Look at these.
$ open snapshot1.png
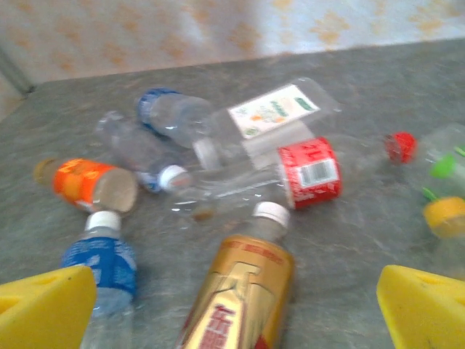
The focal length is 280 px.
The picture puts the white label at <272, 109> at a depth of 33 cm.
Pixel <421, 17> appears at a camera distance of 42 cm.
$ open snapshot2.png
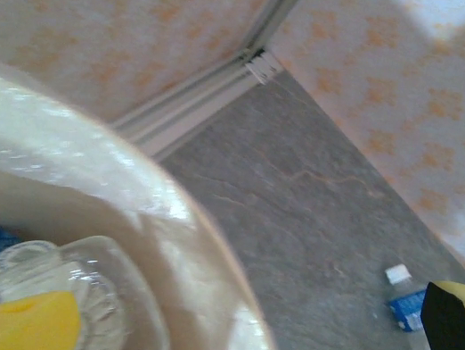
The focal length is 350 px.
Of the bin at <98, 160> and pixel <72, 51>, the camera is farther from pixel <72, 51>.
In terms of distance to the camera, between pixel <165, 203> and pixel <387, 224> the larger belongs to pixel <387, 224>.
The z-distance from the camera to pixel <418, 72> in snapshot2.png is 51 cm.
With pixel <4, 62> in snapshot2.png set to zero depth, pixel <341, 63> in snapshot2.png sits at 31 cm.
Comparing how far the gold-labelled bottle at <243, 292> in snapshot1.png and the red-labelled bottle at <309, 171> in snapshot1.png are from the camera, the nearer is the gold-labelled bottle.
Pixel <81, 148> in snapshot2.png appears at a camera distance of 14 cm.
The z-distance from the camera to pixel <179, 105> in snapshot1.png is 34 cm.
